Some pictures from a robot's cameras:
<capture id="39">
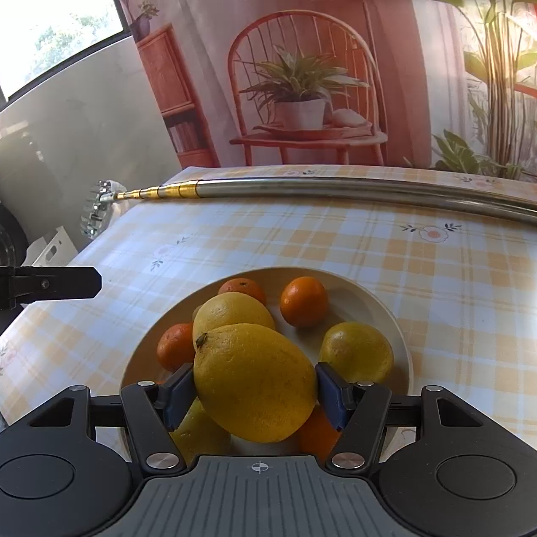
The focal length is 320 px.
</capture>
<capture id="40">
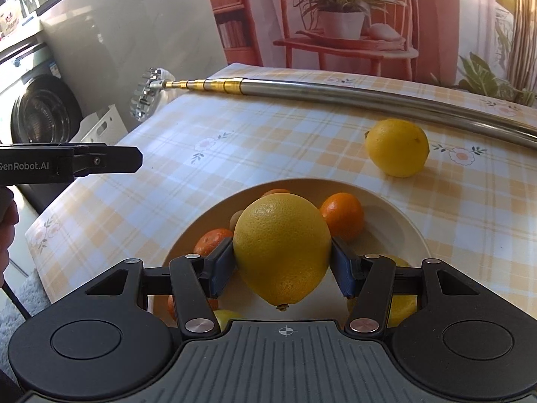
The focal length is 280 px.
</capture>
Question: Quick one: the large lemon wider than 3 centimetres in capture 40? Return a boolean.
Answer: True

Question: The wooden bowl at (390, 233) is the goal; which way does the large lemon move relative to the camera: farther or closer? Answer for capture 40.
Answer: Farther

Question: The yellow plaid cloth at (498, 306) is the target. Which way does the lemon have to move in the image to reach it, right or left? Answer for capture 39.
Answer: Right

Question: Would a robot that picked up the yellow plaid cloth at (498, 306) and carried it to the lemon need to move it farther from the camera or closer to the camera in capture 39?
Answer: Closer

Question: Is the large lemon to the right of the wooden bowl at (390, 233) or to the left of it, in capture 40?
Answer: Left

